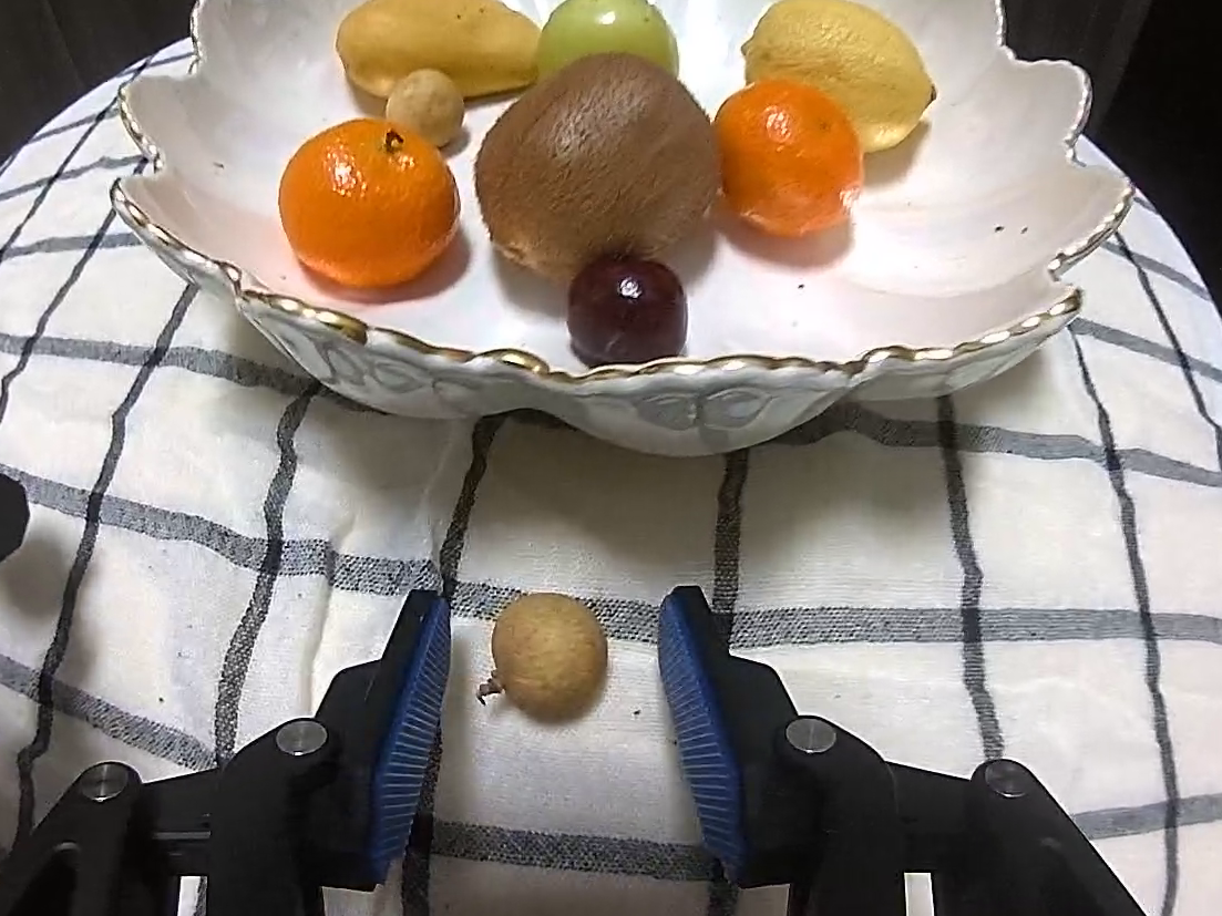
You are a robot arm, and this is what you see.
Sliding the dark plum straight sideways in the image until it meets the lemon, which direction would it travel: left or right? Right.
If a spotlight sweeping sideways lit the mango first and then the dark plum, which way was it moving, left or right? Right.
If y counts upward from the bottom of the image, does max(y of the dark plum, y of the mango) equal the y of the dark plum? No.
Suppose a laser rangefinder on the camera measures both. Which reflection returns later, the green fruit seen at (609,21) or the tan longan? The green fruit.
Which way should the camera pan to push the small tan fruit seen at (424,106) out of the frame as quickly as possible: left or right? Right.
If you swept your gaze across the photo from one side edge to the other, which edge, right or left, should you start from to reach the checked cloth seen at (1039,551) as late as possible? Left.
